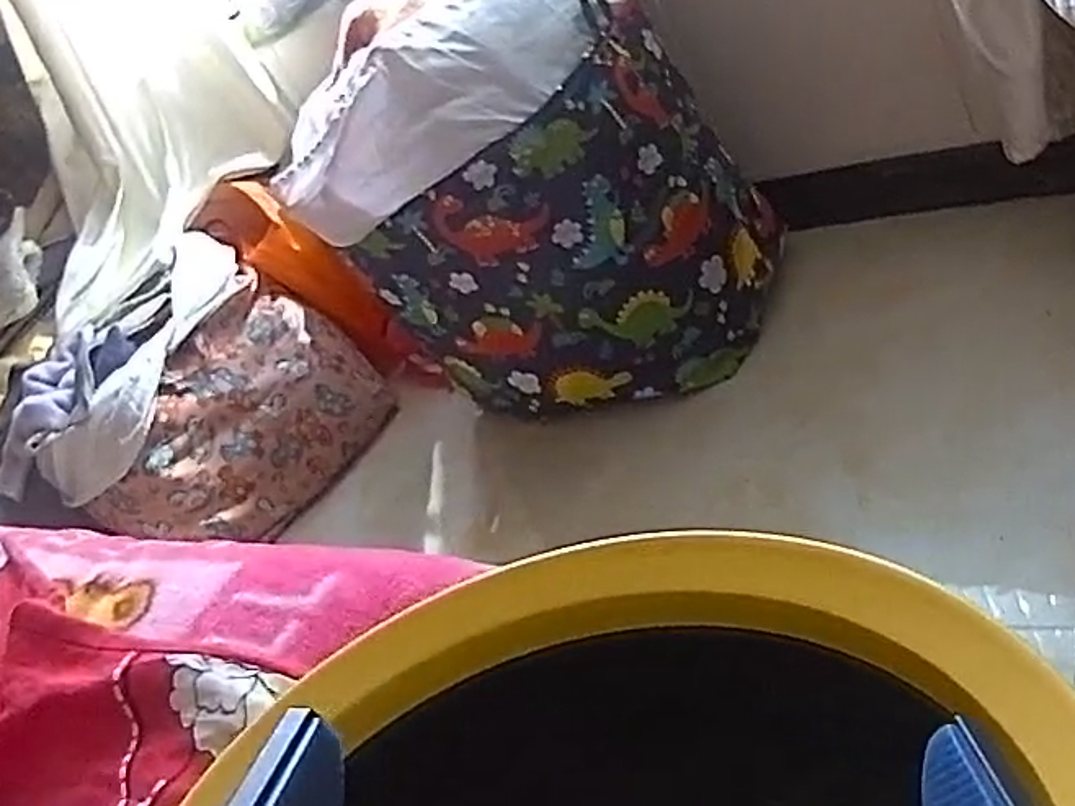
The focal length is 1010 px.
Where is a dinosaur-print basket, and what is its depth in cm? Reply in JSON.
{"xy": [600, 255], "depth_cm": 120.2}
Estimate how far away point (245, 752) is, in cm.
28.1
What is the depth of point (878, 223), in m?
1.497
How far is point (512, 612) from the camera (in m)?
0.298
